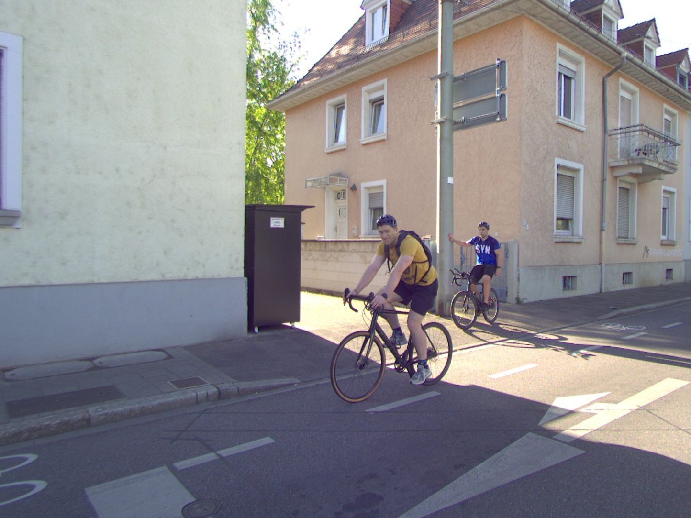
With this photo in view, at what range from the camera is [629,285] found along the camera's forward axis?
16.1 metres

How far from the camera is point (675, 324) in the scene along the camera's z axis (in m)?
9.43

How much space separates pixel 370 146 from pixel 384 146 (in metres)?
0.75

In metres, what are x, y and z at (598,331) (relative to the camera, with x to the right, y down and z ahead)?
(4.66, 1.27, 8.60)

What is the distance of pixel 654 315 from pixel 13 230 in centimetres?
1194

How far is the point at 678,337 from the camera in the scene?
798 centimetres

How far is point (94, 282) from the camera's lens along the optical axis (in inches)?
236

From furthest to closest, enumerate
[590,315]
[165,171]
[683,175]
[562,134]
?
[683,175] > [562,134] > [590,315] > [165,171]

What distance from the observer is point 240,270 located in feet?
23.8

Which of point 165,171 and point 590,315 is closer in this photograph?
point 165,171

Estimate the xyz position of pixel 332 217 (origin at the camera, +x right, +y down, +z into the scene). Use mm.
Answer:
(-508, -1548, 18610)

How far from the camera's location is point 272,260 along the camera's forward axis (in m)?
7.59

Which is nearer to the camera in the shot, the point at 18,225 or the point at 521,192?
the point at 18,225

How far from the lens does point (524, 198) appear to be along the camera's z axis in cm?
1200

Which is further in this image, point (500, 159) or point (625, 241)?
point (625, 241)

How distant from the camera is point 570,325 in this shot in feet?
30.6

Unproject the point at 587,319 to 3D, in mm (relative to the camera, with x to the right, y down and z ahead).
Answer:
(5213, 1248, 10065)

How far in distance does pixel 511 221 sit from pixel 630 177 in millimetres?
7013

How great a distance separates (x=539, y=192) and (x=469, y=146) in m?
2.27

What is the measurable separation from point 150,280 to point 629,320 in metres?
9.45

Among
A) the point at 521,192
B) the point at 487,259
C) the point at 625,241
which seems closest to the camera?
the point at 487,259

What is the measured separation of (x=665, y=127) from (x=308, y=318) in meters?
16.9

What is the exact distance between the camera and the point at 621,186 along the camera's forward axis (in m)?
15.7
